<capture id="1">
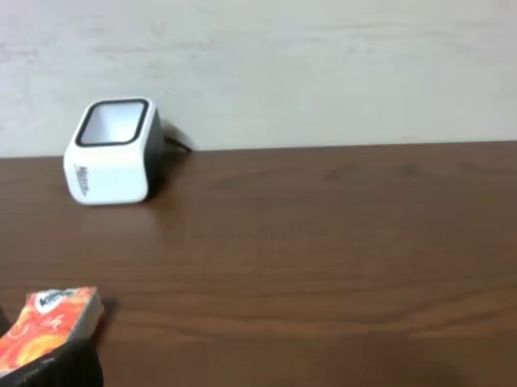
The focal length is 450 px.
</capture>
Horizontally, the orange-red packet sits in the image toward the left.
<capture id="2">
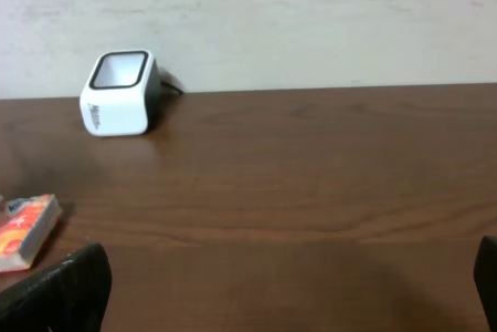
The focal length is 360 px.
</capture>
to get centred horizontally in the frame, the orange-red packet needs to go right.
